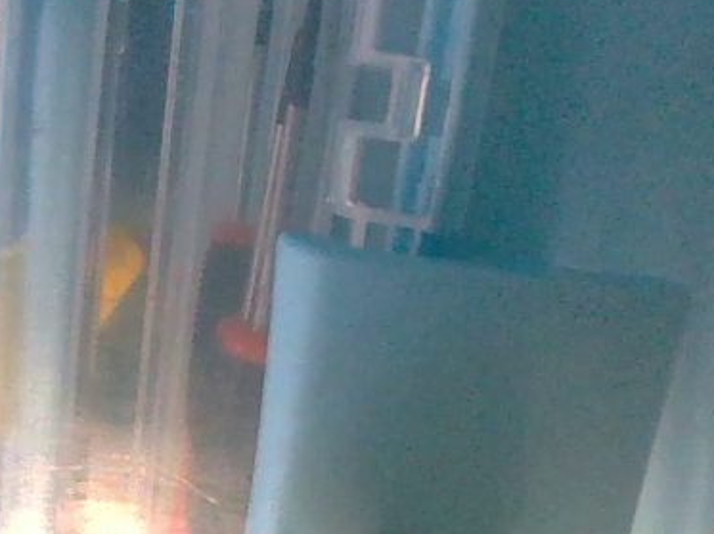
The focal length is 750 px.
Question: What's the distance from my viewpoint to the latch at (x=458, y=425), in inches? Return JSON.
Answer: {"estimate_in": 3.6}

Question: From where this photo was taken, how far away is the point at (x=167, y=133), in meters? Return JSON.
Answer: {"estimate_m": 0.106}

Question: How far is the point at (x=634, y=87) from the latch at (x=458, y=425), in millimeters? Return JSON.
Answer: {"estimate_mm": 60}

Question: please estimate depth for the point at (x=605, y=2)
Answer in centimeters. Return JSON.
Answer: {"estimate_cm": 11.7}

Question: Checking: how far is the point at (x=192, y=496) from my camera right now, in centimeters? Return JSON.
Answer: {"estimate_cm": 10.8}

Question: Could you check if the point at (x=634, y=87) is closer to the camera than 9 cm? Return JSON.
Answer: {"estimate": false}

